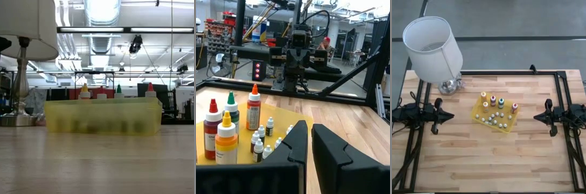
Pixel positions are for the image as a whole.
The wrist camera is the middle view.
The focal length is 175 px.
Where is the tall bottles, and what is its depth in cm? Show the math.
Position in the image: (225, 141)
Opposite edges: (215, 137), (237, 137)
Span in pixels = 237 − 215 = 22 px
True span ≈ 3.5 cm
Depth = focal length × true span / span in pixels = 175 × 3.5 / 22 = 27.8 cm
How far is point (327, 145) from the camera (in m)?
0.074
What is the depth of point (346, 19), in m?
3.812
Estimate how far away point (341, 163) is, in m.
0.060
